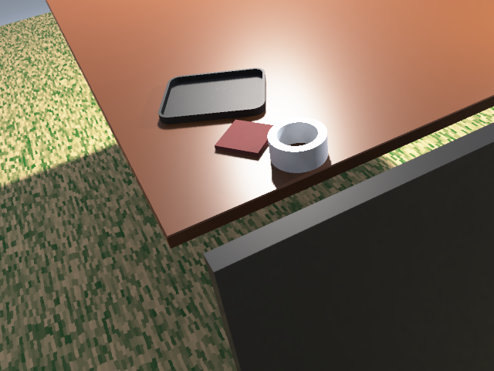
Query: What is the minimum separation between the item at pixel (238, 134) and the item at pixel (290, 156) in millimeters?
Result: 17
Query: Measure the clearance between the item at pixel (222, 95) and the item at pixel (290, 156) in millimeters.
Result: 118
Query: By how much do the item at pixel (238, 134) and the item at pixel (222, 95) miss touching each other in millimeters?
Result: 22
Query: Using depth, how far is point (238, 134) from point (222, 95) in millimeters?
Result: 182
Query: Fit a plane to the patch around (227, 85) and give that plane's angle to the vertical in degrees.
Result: 90
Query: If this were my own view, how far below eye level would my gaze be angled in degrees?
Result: 40
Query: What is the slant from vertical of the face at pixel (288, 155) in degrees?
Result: 1
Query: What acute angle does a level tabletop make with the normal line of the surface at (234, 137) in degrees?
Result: 90
